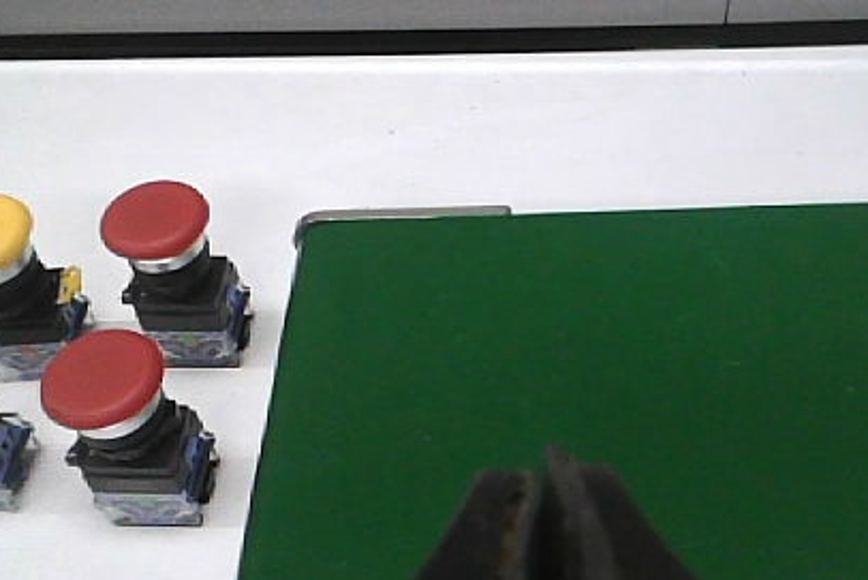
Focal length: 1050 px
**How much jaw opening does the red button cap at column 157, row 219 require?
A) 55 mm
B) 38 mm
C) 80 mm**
B

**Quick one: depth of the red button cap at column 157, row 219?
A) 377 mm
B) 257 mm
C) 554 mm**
A

